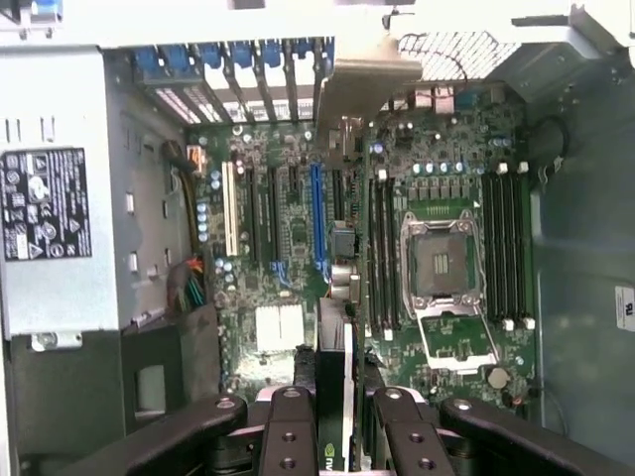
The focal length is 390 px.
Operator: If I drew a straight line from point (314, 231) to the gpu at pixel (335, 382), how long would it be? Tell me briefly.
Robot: Estimated: 25.3 cm.
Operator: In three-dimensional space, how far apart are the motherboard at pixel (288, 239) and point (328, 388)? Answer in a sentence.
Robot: I'd say 25.7 cm.
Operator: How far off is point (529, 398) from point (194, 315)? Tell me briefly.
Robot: Just about 32.6 cm.
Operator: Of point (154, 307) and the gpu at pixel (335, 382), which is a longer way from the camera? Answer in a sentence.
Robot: Point (154, 307) is more distant.
